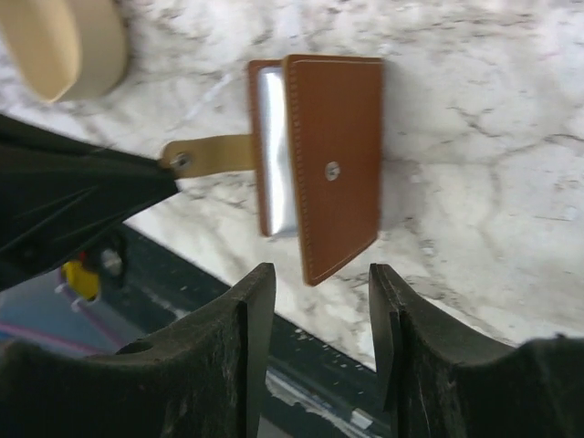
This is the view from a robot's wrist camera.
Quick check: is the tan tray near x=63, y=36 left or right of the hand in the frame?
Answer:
left
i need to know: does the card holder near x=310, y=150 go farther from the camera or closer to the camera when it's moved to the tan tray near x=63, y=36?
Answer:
farther
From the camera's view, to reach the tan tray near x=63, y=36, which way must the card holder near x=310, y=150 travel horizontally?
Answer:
left
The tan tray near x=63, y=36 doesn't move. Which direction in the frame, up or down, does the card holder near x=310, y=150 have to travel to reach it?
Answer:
up
